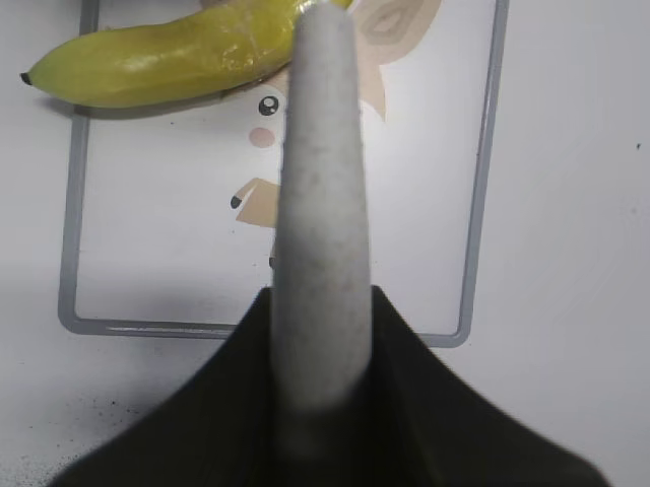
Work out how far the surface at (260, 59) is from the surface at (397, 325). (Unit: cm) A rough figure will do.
17 cm
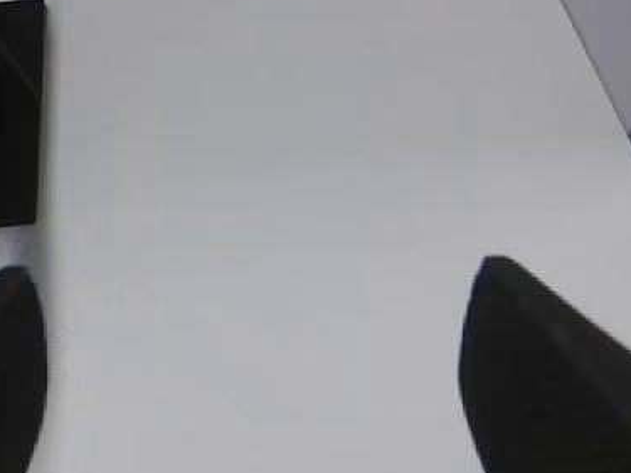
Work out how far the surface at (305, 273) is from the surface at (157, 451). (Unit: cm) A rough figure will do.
10 cm
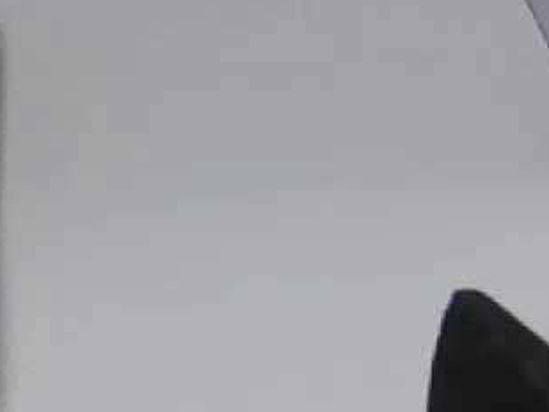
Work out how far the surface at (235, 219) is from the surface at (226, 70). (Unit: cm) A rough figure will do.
9 cm
